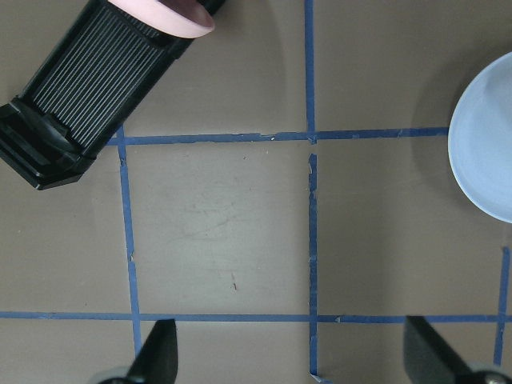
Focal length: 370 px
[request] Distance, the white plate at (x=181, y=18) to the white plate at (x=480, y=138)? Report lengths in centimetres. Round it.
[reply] 36 cm.
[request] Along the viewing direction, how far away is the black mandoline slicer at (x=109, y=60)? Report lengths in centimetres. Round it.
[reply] 44 cm.
